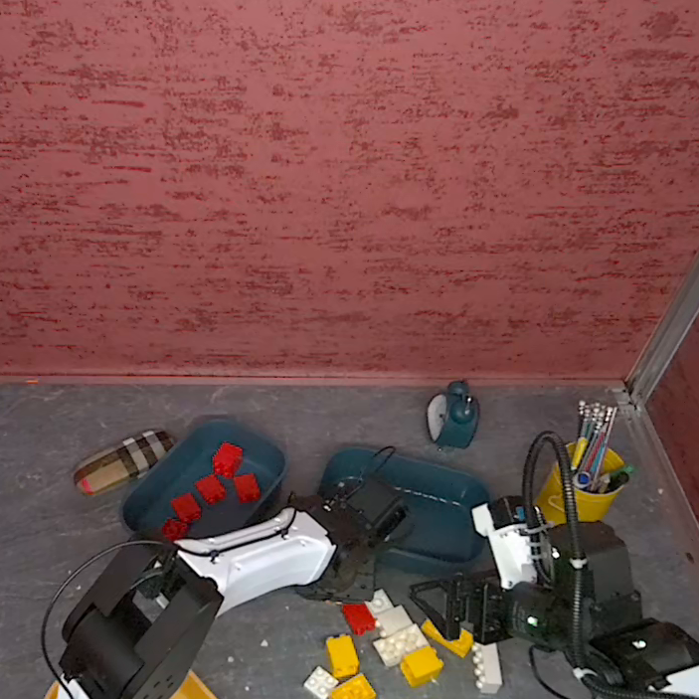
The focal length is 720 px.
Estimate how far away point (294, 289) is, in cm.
112.8
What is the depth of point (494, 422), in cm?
119.9
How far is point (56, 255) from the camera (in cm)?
108.2
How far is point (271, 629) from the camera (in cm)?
95.5
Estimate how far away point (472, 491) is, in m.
1.026
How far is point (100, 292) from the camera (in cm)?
113.7
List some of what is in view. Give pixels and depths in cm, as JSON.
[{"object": "red lego", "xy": [228, 458], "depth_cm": 109.8}, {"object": "yellow lego", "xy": [351, 697], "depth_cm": 88.8}, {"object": "yellow lego centre upright", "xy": [342, 655], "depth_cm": 90.0}, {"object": "yellow lego", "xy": [423, 665], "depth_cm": 89.9}, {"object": "teal white small bottle", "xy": [452, 416], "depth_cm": 110.3}, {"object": "white lego small", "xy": [320, 682], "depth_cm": 89.5}]
